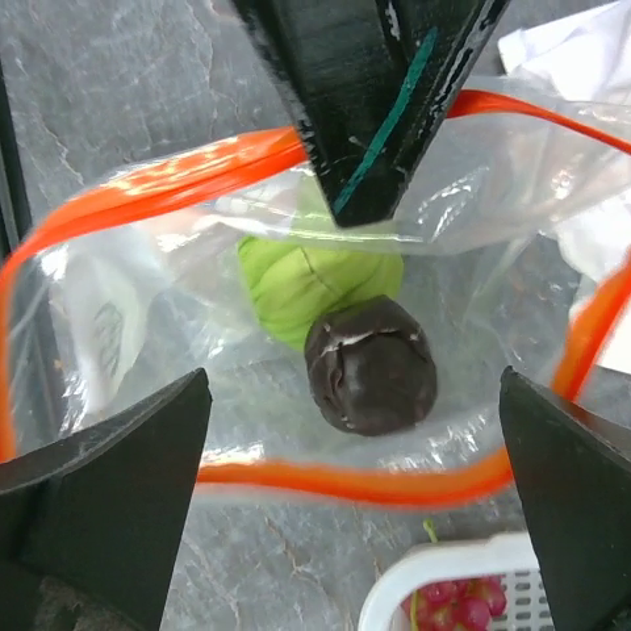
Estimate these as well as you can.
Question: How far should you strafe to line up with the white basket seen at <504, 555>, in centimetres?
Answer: It comes to 6.7 centimetres to the right.

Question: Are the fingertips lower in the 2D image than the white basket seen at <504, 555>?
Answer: No.

